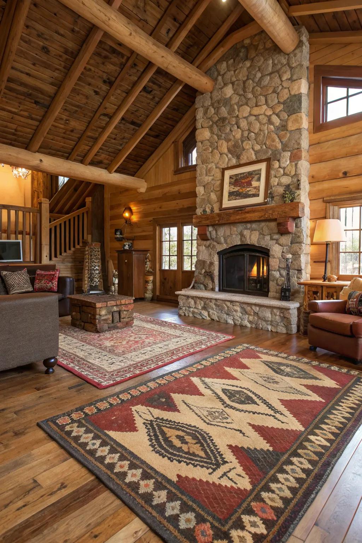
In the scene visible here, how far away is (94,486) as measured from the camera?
4.96 ft

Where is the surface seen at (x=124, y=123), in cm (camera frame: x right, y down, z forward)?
(-114, -298, 641)

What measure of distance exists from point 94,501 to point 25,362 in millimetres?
1610

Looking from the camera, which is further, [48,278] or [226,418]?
[48,278]

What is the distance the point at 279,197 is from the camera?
16.2 feet

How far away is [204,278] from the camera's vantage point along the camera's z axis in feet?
19.8

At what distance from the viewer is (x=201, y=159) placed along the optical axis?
606 centimetres

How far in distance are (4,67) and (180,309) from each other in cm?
457

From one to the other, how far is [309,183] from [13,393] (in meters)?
4.71

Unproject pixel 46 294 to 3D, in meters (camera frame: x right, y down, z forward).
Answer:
(-1.20, 0.21, 2.85)

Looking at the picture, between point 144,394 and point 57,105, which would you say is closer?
point 144,394

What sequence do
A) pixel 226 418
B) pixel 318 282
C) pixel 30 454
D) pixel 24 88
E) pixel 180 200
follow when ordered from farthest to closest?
pixel 180 200, pixel 24 88, pixel 318 282, pixel 226 418, pixel 30 454

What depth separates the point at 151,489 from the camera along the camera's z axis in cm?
147

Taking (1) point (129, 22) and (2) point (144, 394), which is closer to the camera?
(2) point (144, 394)

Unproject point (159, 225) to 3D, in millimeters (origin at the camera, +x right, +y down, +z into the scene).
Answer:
(-507, -1077, 7398)

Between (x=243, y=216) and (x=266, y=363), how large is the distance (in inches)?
109

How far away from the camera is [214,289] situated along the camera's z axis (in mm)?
5840

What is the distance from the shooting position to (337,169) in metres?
4.59

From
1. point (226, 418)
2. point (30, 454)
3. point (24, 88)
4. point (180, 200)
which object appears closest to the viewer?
point (30, 454)

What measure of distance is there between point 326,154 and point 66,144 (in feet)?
15.4

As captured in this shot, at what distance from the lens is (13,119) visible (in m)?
5.31

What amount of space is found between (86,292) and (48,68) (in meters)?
3.50

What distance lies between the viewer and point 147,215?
7.62 metres
